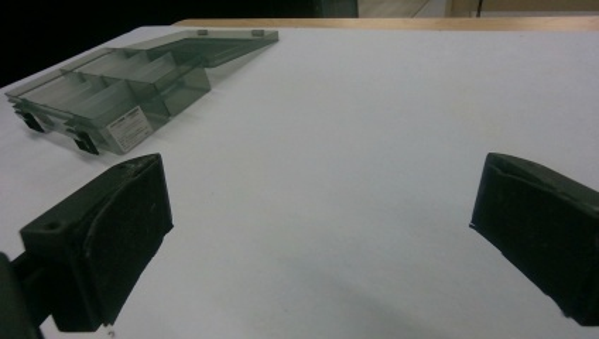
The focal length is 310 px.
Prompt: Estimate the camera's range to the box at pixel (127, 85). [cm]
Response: ~31.4 cm.

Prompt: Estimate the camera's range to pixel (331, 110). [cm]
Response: ~26.9 cm.

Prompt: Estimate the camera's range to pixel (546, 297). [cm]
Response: ~13.0 cm.

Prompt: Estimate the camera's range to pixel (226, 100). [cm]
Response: ~32.5 cm.

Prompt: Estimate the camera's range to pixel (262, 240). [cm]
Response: ~18.1 cm.

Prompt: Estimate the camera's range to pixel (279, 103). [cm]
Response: ~29.8 cm.

